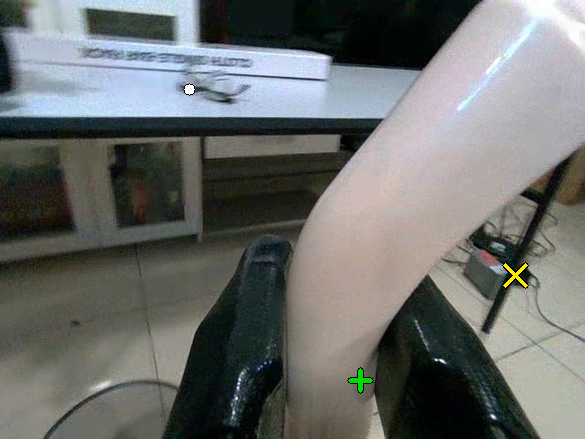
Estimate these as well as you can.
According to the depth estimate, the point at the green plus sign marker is 2.8 inches from the camera.
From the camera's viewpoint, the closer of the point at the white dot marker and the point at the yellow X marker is the point at the white dot marker.
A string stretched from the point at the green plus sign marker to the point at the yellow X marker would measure 42.4 inches.
